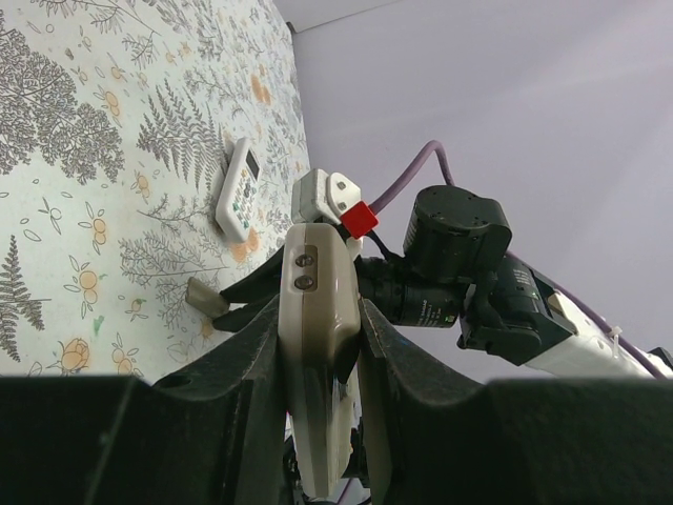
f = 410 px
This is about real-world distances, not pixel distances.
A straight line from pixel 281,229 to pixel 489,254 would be 34.8 cm long.
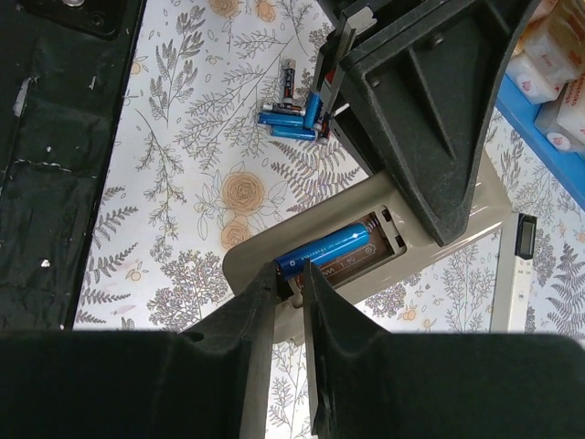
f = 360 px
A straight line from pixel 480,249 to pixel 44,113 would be 46.2 cm long.
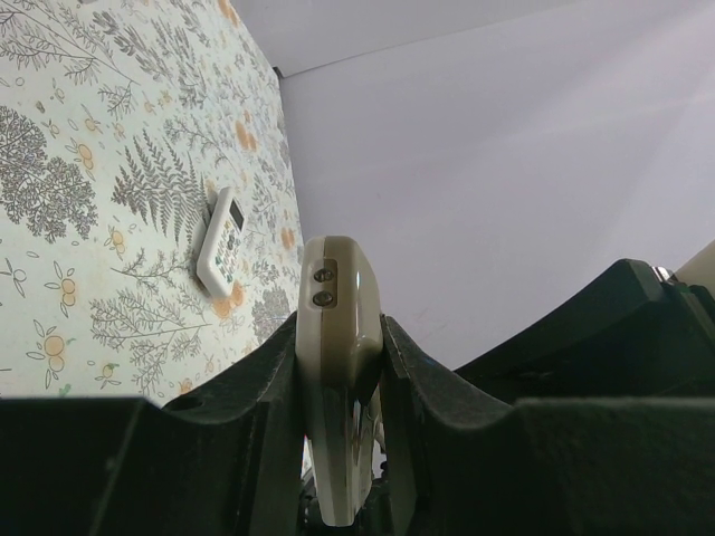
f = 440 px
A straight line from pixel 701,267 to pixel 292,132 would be 84.9 cm long.
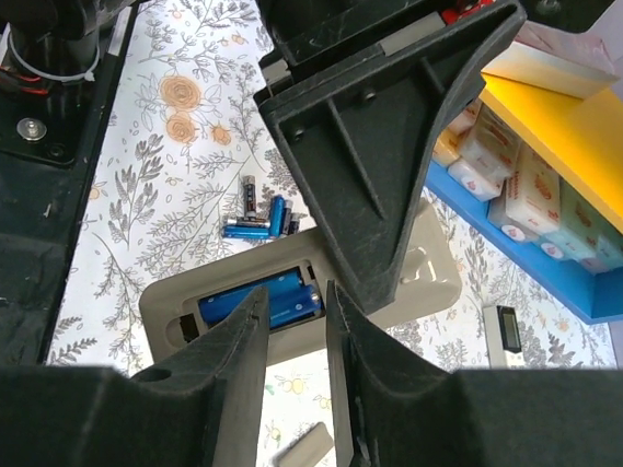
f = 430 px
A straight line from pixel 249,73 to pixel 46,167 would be 22.7 cm long.
